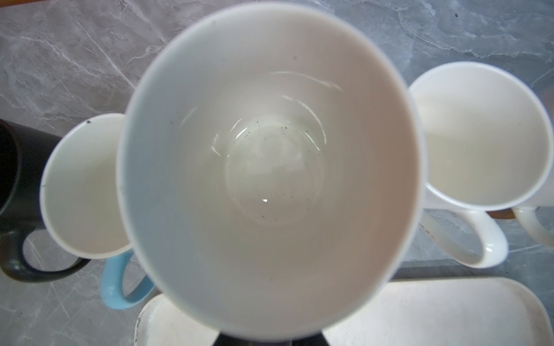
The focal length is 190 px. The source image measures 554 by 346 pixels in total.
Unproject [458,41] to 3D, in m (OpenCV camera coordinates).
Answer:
(0.228, -0.145, 0.235)

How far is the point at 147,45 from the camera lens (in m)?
0.267

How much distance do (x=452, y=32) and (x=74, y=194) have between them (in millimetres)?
411

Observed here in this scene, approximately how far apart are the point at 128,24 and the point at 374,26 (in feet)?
1.100

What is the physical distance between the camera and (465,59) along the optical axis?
0.231 meters

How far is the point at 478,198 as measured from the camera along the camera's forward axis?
0.382 ft

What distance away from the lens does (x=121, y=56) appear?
0.267 metres

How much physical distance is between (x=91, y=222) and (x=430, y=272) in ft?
0.974

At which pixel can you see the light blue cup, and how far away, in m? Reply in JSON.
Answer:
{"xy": [84, 185], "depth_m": 0.141}

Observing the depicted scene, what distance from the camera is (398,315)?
18.8 centimetres

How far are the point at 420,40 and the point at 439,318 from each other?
287 mm

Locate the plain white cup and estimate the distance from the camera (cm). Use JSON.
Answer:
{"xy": [479, 135], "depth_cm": 13.5}

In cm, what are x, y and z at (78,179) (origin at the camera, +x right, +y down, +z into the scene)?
(-13.5, 0.7, 13.7)

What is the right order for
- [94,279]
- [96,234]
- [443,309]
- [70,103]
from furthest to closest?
[70,103]
[94,279]
[443,309]
[96,234]

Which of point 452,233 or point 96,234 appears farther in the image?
point 452,233

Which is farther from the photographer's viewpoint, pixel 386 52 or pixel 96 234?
pixel 386 52

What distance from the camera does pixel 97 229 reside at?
13.1cm

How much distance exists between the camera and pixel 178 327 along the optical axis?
0.660 ft

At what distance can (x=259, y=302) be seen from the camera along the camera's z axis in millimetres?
63
